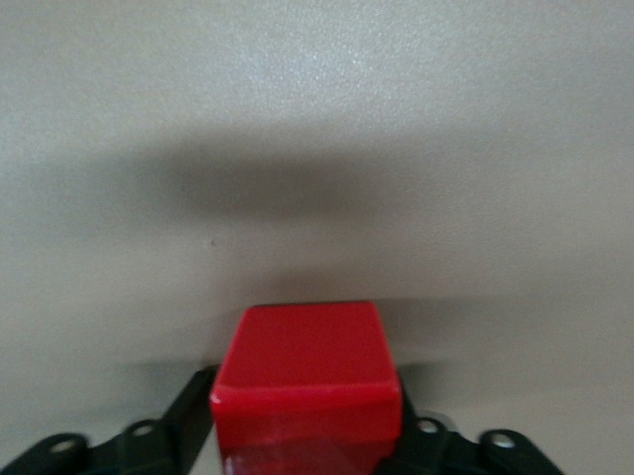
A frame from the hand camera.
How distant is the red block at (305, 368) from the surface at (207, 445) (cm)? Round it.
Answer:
approximately 9 centimeters
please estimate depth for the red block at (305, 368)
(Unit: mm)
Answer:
approximately 115 millimeters
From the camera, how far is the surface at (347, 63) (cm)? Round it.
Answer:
approximately 12 centimeters
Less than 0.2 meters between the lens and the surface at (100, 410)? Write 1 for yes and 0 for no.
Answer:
1
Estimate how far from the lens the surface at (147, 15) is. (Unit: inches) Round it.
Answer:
approximately 5 inches
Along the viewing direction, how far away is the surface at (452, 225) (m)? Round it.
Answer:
approximately 0.14 meters
